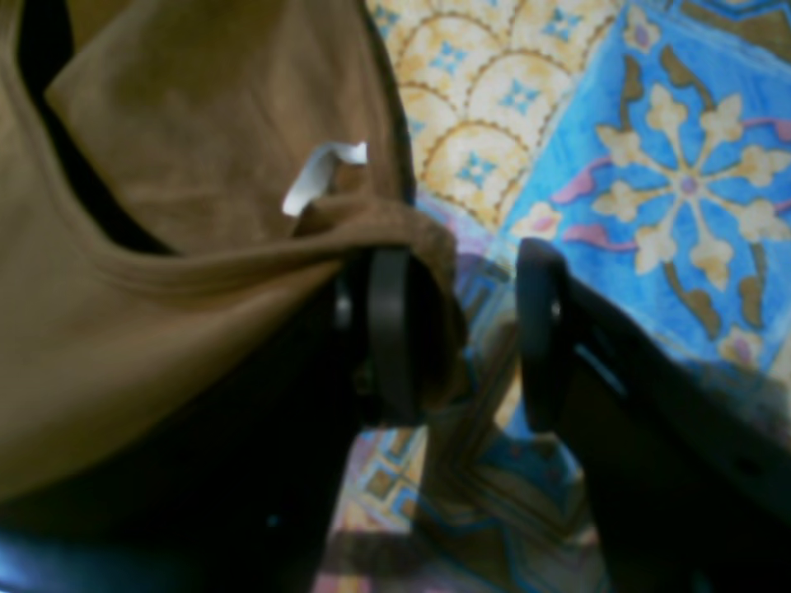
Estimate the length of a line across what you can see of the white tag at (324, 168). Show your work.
True size ≈ 2.8 cm
Endpoints: (282, 204), (354, 144)
Size in pixels = √((354 - 282)² + (204 - 144)²) = 94 px
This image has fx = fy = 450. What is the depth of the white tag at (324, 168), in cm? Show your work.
Depth = focal length × true size / size in pixels = 450 × 2.8 / 94 = 13.4 cm
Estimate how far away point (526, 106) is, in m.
0.150
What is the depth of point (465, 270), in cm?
14.4
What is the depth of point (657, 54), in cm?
14.7
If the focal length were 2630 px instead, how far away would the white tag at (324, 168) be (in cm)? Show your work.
Depth = focal length × true size / size in pixels = 2630 × 2.8 / 94 = 78.3 cm
